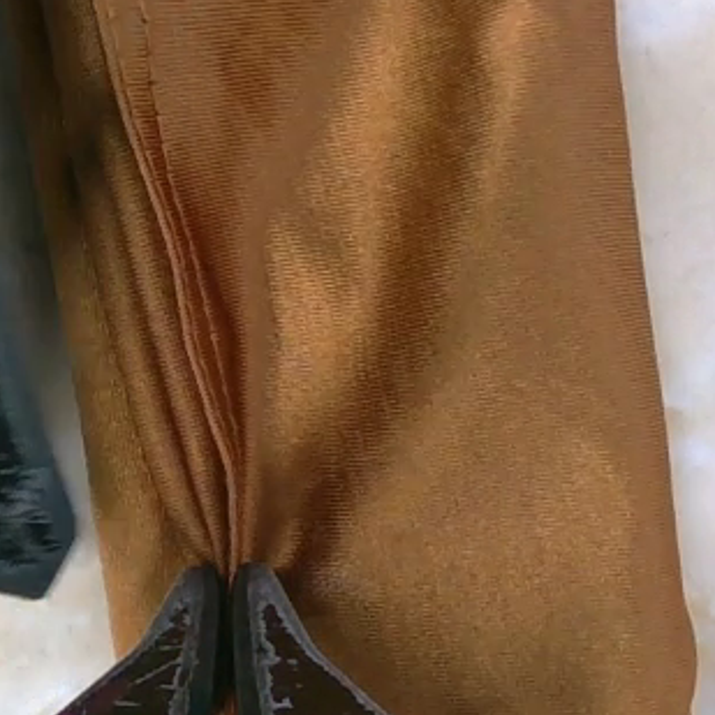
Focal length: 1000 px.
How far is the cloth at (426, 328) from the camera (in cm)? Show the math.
Actual span ≈ 8.6 cm
Opposite edges: (75, 371), (647, 301)
Span in pixels = √((647 - 75)² + (371 - 301)²) = 576 px
Depth = focal length × actual span / span in pixels = 1000 × 8.6 / 576 = 14.9 cm
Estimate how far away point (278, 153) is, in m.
0.148
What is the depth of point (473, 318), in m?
0.146
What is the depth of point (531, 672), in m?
0.152
